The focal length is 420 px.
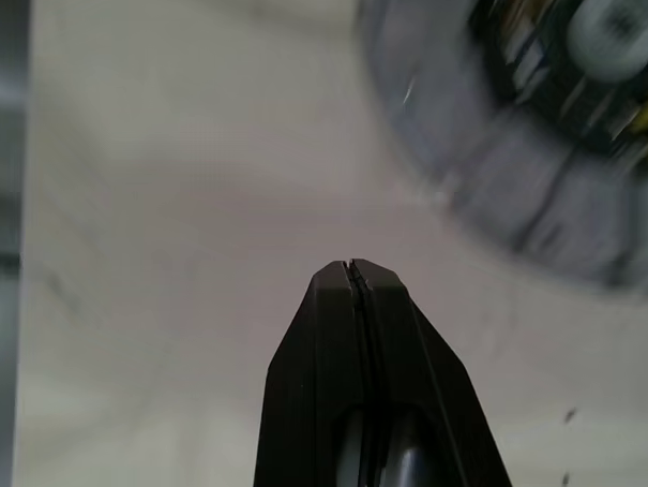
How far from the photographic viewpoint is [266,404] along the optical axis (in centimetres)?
6.0

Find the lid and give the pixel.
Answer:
(531, 126)

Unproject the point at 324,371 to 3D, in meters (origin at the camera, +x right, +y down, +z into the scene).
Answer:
(0.000, 0.019, 0.062)

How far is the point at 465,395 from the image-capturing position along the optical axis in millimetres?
63

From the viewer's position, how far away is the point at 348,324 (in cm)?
6.9

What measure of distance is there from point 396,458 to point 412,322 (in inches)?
0.83

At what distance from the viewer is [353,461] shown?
63 mm

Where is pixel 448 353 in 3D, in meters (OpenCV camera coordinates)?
(0.020, 0.018, 0.069)

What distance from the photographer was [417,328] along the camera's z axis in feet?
0.231

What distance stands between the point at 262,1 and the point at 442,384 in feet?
0.406

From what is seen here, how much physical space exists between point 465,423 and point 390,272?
0.033m

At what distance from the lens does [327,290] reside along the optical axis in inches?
2.99

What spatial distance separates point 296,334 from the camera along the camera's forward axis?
7.0cm

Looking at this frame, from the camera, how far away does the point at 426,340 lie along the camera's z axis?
0.069 meters
